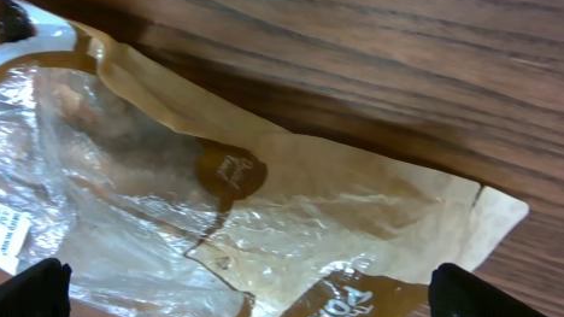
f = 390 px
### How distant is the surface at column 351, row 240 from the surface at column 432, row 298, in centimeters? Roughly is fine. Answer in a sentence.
The vector from the surface at column 432, row 298 to the surface at column 351, row 240 has a length of 4cm.

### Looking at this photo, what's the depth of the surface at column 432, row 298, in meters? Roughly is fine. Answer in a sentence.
Measured from the camera, the surface at column 432, row 298 is 0.10m away.

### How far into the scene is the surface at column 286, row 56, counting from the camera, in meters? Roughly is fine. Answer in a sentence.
The surface at column 286, row 56 is at a depth of 0.13m.

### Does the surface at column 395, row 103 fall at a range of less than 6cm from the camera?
no

